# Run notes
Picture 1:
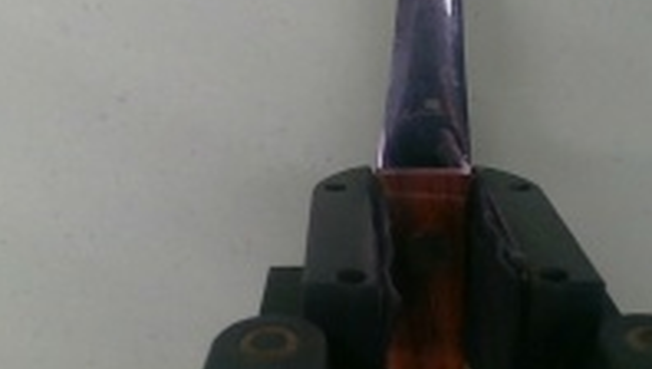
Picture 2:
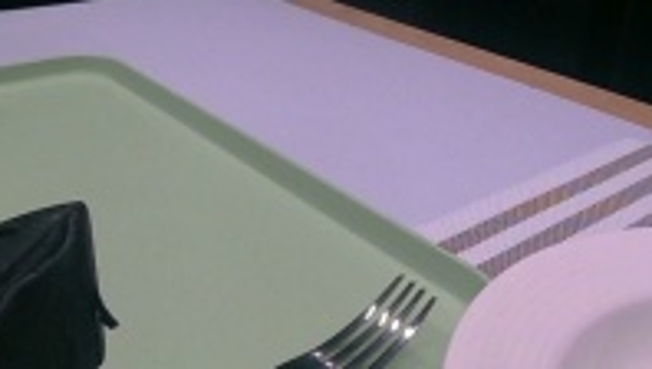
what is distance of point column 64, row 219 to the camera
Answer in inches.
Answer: 3.3 inches
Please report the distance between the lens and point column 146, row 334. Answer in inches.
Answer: 9.9 inches
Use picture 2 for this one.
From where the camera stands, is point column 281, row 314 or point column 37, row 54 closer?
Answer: point column 281, row 314
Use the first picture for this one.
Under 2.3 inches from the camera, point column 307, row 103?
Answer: no
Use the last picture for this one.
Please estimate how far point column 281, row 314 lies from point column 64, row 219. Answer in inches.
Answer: 7.4 inches
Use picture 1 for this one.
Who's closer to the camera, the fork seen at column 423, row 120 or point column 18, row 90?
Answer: the fork seen at column 423, row 120
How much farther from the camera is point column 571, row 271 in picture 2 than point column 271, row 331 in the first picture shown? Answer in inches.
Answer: 6.5 inches
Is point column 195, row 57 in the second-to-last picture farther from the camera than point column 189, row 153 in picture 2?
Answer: no
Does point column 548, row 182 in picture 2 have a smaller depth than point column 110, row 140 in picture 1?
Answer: no
